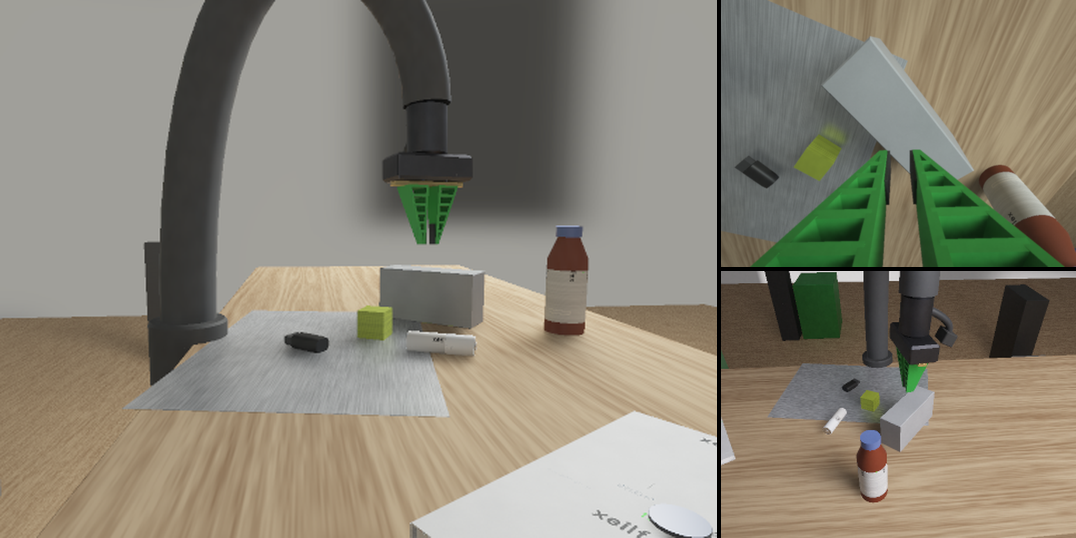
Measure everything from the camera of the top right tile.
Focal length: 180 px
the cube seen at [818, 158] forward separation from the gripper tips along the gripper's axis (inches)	2.9
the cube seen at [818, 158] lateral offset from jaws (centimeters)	8.9 left
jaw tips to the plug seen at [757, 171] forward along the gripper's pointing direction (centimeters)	9.4
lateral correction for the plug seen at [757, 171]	left
